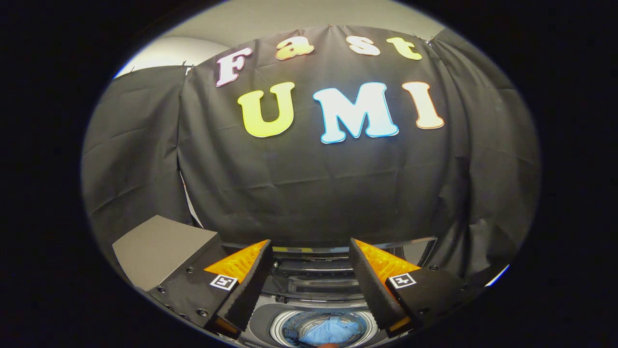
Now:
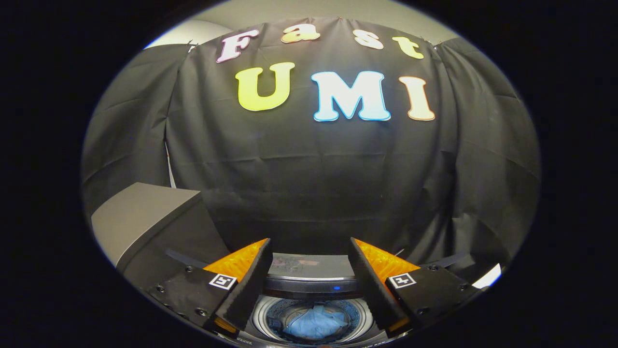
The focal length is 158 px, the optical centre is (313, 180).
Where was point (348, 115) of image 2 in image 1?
[355, 134]
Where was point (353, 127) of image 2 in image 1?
[361, 146]
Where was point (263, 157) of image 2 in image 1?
[276, 183]
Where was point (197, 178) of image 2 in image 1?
[214, 205]
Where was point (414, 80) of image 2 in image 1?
[417, 85]
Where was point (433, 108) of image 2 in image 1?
[441, 113]
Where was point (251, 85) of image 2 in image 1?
[255, 110]
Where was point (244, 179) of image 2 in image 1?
[261, 204]
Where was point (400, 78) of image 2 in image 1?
[402, 85]
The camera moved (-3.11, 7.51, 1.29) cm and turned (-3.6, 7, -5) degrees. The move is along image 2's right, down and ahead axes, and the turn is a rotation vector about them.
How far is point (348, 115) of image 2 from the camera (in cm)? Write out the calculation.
In image 1: (355, 134)
Lens distortion: too large to triangulate
Depth ≈ 65.4 cm
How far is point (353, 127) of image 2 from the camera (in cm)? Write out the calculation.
In image 1: (361, 146)
Lens distortion: too large to triangulate
Depth ≈ 66.9 cm
